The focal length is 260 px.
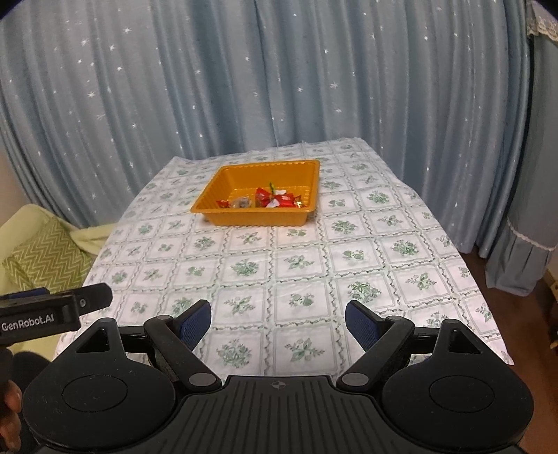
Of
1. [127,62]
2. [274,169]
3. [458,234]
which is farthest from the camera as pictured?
[458,234]

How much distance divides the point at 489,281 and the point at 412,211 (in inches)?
44.49

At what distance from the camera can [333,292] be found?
0.405 m

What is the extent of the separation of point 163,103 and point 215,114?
0.222m

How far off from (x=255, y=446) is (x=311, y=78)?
1042 millimetres

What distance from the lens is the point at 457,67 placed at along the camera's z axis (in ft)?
2.381

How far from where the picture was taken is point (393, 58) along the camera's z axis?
0.765 m

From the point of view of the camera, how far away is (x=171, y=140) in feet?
3.150

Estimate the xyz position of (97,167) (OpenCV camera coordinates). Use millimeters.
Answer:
(-896, -369, 1027)

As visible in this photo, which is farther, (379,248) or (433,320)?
(379,248)

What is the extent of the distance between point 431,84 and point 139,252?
3.709 feet

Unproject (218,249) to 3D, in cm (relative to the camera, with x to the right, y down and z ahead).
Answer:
(-12.5, 1.6, 53.8)

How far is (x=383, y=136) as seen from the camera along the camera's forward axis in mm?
997

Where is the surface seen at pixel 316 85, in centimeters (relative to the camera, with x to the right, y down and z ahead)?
(14.4, -59.1, 85.7)

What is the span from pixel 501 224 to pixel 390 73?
1.013 metres

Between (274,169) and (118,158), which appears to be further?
(118,158)

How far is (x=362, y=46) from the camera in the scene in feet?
2.438

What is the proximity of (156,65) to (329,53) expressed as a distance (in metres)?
0.647

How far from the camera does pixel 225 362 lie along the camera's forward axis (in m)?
0.337

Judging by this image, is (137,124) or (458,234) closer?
(137,124)

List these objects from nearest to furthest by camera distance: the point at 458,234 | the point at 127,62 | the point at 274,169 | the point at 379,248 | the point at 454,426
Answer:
the point at 454,426
the point at 379,248
the point at 274,169
the point at 127,62
the point at 458,234

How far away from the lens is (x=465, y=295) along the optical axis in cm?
33.7

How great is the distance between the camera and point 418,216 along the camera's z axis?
0.512 meters
